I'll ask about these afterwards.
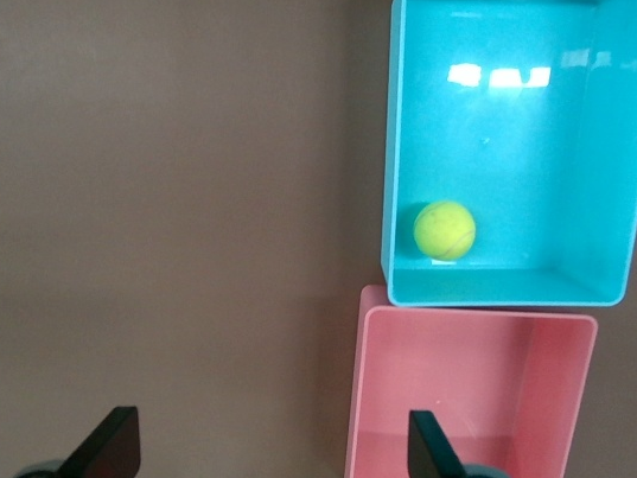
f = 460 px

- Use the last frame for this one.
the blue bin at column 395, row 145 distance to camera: 0.43 meters.
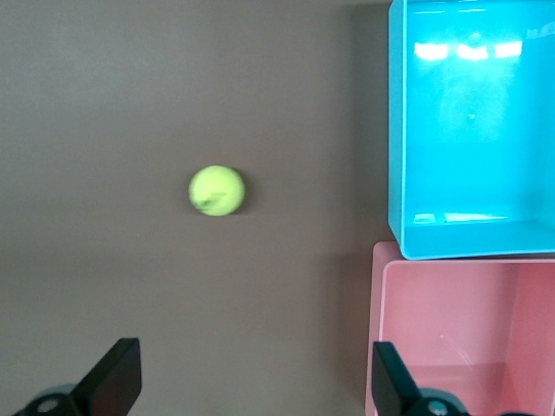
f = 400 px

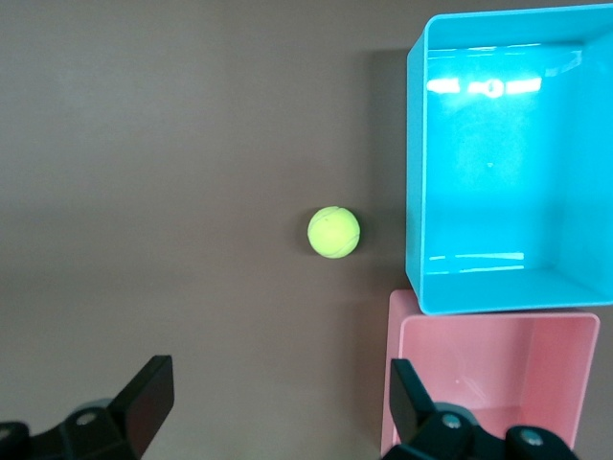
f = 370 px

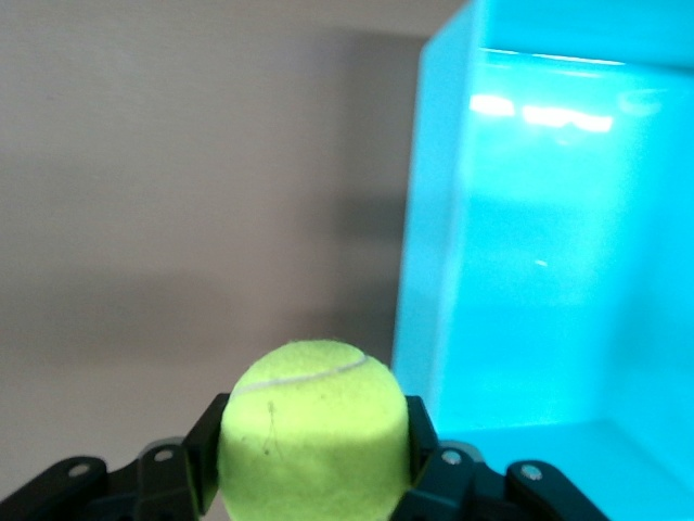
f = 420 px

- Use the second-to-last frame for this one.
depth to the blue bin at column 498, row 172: 0.50 meters.
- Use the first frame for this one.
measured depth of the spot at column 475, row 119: 0.52 meters.
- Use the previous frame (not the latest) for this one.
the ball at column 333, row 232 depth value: 0.45 meters.
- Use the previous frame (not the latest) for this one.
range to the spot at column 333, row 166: 0.49 meters.
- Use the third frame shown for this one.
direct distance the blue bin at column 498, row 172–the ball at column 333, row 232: 0.24 meters.
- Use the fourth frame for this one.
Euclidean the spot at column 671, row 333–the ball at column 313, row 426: 0.35 meters.
